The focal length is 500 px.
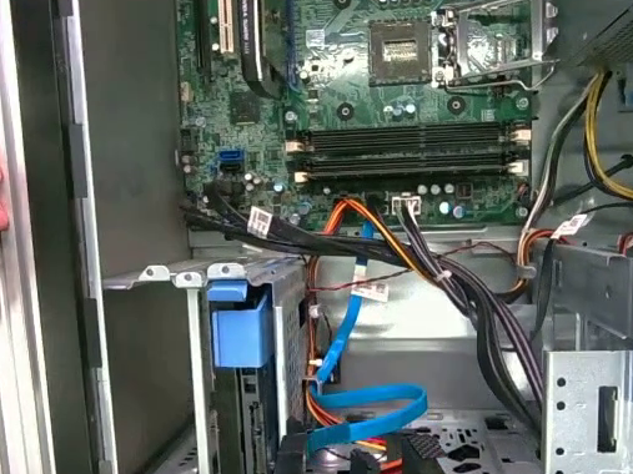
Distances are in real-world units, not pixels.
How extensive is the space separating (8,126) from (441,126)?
0.346 metres

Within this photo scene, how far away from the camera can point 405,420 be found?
20.6cm

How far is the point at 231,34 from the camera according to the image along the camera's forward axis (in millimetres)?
346

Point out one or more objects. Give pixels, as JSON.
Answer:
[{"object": "blue data cable", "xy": [367, 429]}]

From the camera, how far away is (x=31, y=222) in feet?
0.710

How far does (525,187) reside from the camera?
0.329m

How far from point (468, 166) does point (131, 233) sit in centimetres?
21.5

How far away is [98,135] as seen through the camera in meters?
0.252

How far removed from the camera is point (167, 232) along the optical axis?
1.110 feet

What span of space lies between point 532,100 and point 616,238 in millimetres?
110

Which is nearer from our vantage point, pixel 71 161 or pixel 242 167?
pixel 71 161

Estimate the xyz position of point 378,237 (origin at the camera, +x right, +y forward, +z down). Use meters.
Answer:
(0.040, 0.316, 0.001)

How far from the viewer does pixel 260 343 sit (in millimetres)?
223

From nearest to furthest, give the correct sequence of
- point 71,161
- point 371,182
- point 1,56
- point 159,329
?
1. point 71,161
2. point 159,329
3. point 371,182
4. point 1,56

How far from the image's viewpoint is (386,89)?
1.138 feet

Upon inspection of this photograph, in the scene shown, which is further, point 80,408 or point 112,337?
point 112,337

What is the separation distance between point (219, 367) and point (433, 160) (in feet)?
0.651

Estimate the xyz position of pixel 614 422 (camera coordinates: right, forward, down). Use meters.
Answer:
(0.123, 0.197, 0.076)
